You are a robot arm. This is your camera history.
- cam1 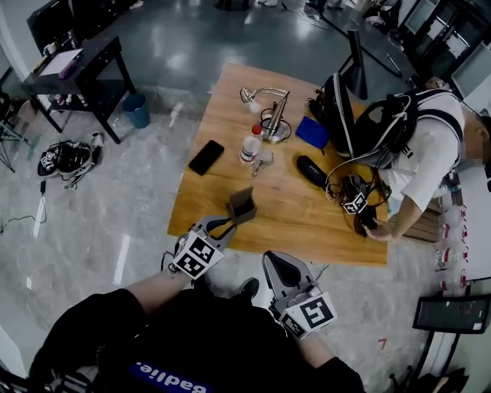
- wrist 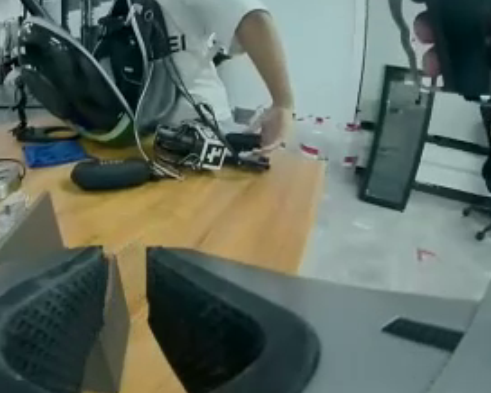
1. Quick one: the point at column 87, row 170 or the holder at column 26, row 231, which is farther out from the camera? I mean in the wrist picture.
The point at column 87, row 170, by depth.
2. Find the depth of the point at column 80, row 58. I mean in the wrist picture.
The point at column 80, row 58 sits about 43.2 cm away.
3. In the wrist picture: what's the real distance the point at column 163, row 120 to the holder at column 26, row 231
Around 66.2 cm, point to point.
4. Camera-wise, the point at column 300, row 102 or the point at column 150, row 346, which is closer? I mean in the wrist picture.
The nearer one is the point at column 150, row 346.
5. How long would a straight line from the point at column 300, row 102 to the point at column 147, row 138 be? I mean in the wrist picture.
Estimated: 242.4 cm.
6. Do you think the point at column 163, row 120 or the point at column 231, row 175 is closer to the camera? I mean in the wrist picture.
Should be the point at column 231, row 175.
